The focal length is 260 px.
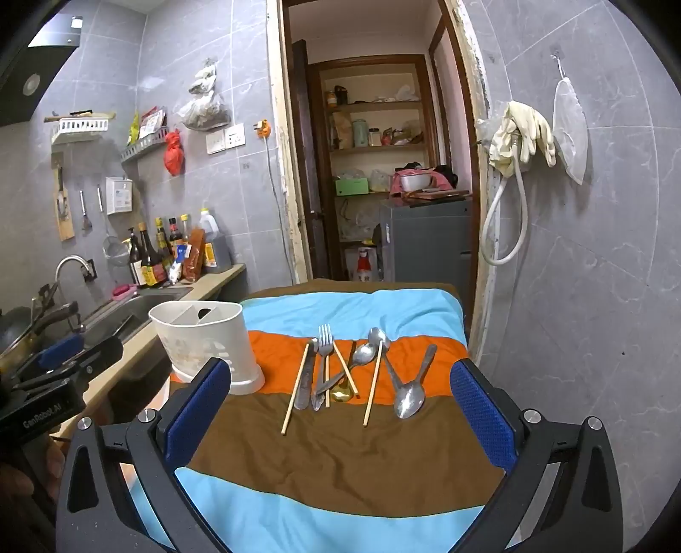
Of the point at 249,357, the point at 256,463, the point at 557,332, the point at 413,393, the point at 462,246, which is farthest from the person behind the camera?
the point at 462,246

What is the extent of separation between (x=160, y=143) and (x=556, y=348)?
1.608 m

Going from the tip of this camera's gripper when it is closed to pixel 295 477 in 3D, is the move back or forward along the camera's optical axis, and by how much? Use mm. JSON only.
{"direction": "forward", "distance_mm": 89}

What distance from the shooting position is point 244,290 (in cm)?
104.8

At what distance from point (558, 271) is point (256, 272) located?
106.2 cm

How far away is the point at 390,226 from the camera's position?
127.6 centimetres

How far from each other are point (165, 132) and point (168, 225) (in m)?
0.419

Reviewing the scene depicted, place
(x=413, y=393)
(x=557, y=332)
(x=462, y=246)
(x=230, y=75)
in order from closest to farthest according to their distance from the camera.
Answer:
(x=413, y=393) → (x=557, y=332) → (x=230, y=75) → (x=462, y=246)

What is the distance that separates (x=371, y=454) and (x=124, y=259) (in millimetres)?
1156

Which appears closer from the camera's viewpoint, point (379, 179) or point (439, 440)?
point (439, 440)

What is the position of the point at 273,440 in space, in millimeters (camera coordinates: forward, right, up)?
(267, -77, -188)

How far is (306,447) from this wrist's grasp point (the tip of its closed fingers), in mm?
200

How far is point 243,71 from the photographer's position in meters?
0.693

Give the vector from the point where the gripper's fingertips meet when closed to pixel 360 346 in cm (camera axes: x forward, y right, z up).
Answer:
(29.3, 3.5, -6.6)

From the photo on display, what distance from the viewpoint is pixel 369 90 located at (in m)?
1.742

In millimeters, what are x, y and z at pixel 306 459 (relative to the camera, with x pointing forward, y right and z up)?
(240, -35, -193)

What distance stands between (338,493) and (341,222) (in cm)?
210.4

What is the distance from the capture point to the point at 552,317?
1.921 feet

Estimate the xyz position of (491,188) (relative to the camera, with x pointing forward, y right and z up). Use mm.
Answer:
(757, 535, 335)

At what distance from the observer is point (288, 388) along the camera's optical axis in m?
0.361

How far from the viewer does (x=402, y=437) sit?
0.841ft

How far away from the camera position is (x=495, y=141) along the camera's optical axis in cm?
59.3

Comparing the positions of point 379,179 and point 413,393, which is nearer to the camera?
point 413,393

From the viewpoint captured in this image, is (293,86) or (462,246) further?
(462,246)

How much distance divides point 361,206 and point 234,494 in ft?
6.805

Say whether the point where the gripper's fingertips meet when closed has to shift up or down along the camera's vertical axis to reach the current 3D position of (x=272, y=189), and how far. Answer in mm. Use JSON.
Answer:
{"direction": "up", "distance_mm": 375}

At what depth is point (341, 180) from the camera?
1.915 meters
